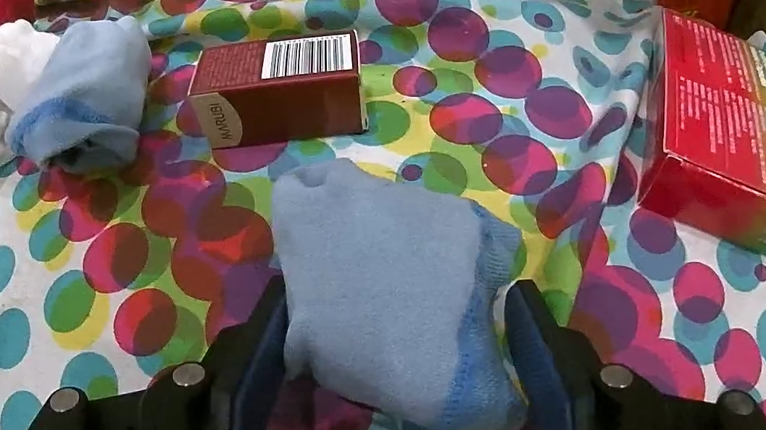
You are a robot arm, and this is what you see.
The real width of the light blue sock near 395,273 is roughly 5 centimeters.
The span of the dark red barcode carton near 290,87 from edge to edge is 4 centimeters.
